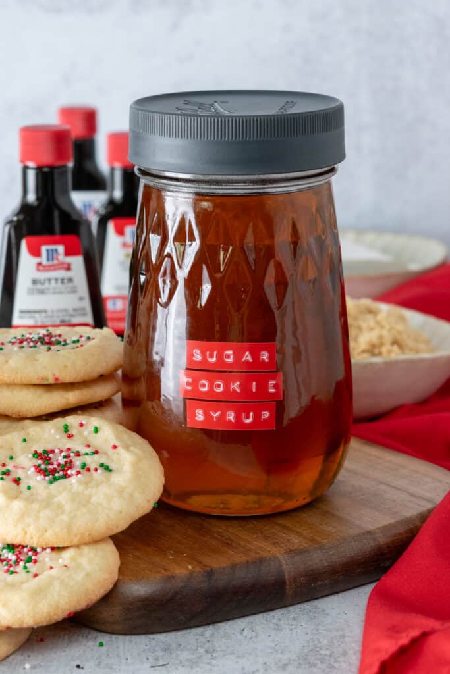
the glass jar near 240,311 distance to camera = 0.483 m
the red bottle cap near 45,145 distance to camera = 0.607 m
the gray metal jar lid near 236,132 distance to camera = 0.466 m
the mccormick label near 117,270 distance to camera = 0.697 m
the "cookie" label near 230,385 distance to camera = 0.487 m
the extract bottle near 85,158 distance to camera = 0.759 m
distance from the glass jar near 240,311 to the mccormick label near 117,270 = 0.222 m
